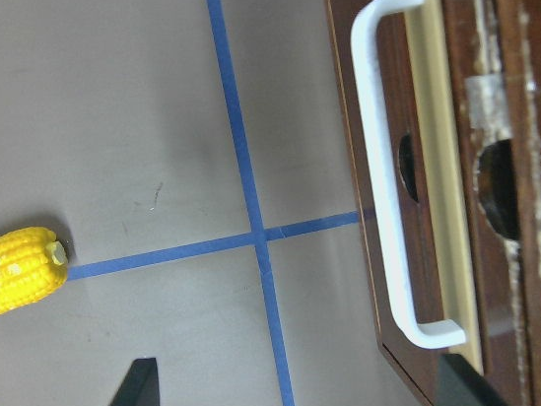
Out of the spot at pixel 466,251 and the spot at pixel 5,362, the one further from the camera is the spot at pixel 5,362.
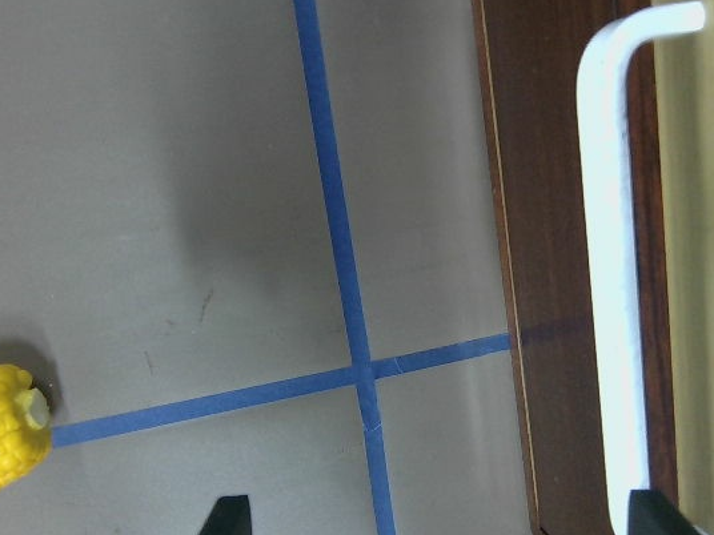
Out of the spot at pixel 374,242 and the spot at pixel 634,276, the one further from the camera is the spot at pixel 374,242.
